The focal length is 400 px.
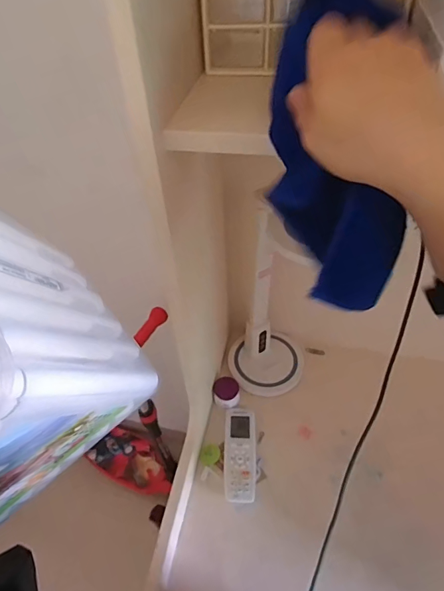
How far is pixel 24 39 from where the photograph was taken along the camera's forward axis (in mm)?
658

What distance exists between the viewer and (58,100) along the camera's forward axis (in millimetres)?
708

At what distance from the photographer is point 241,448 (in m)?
0.664

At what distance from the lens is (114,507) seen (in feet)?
4.031

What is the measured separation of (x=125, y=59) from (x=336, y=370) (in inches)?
26.74

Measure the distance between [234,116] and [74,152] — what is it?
0.438 m

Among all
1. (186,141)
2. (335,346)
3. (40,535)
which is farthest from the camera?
(40,535)

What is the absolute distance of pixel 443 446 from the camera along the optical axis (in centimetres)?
67.9

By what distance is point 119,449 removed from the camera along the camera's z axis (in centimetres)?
135.7

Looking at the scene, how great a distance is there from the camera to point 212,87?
0.415 meters

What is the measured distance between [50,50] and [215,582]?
0.881 meters

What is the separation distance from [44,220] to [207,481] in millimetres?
542

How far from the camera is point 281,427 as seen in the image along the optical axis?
2.358 ft

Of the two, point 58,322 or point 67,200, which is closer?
point 58,322

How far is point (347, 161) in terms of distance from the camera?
0.239 m

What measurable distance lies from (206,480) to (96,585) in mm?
764

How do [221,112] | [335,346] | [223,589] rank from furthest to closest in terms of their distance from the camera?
[335,346] → [223,589] → [221,112]

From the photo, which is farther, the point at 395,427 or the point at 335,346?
the point at 335,346

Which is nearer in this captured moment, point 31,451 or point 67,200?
point 31,451

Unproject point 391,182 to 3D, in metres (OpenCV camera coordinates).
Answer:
(0.093, -0.063, 0.226)

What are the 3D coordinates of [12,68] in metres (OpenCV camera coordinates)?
(-0.356, -0.386, 0.664)

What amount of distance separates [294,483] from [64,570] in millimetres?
842

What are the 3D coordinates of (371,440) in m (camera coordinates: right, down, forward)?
(0.263, 0.256, 0.719)
